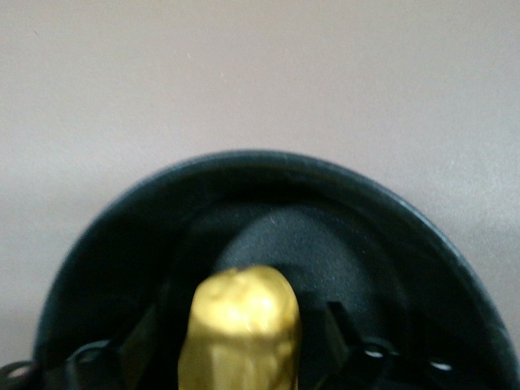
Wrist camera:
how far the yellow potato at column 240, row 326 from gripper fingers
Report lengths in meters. 0.023 meters.
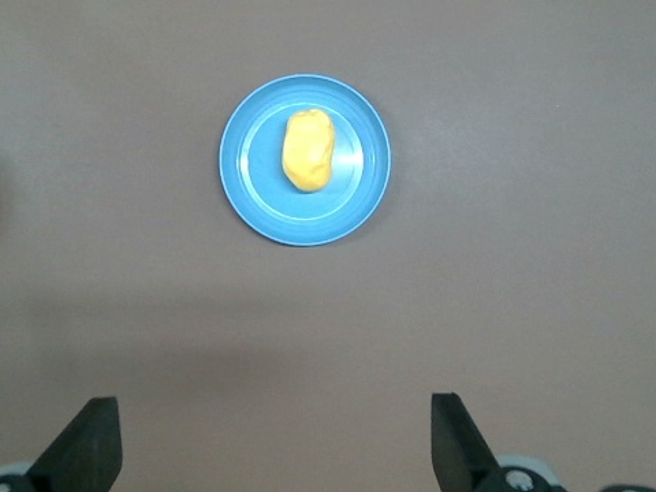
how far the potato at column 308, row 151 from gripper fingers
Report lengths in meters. 0.432 meters.
